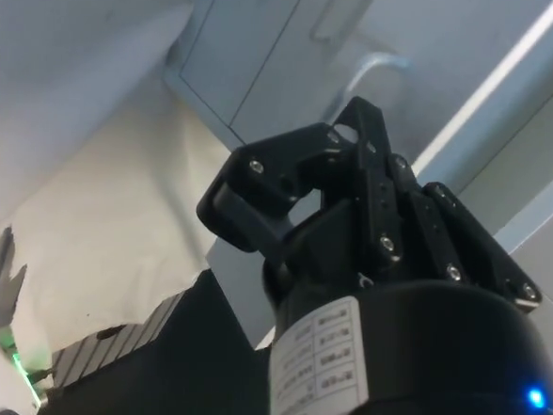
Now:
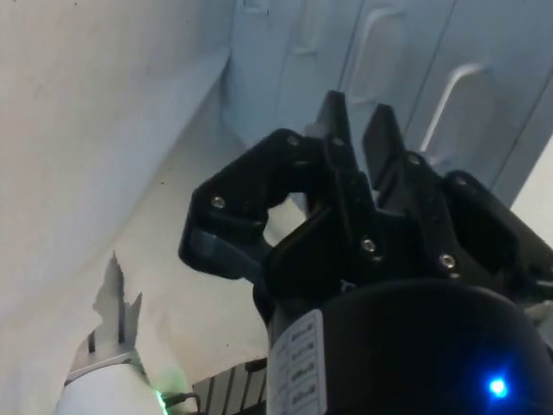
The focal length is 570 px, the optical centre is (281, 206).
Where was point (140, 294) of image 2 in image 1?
[24, 267]
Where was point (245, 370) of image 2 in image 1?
[96, 338]
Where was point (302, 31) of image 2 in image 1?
[315, 17]
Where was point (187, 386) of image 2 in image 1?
[49, 360]
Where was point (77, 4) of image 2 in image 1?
out of view
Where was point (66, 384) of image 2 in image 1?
out of view
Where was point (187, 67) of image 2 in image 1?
[149, 21]
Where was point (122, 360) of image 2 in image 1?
out of view
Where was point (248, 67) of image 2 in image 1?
[219, 34]
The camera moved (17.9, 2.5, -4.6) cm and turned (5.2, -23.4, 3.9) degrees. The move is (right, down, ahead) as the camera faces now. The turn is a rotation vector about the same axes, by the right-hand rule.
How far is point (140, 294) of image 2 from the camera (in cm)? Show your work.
Same point in image 1: (24, 267)
Lens distortion: small
Without the rotation = (24, 267) rotated by (-5.2, 23.4, -3.9) degrees = (277, 321)
Shift in x = 277 − 140 = 137 px
Pixels from centre = 277 − 281 = -4 px
Depth = (focal length × move right − pixels from centre × move ahead) / shift = (570 × 17.9 − (-4) × (-4.6)) / 137 = (10203 − 18.4) / 137 = 10184.6 / 137 = 74.3 cm
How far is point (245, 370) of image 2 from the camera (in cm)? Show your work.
Same point in image 1: (96, 338)
Lens distortion: small
Without the rotation = (96, 338) rotated by (-5.2, 23.4, -3.9) degrees = (344, 392)
Shift in x = 344 − 245 = 99 px
Pixels from centre = 344 − 281 = 63 px
Depth = (focal length × move right − pixels from centre × move ahead) / shift = (570 × 17.9 − 63 × (-4.6)) / 99 = (10203 − (-289.8)) / 99 = 10492.8 / 99 = 106.0 cm
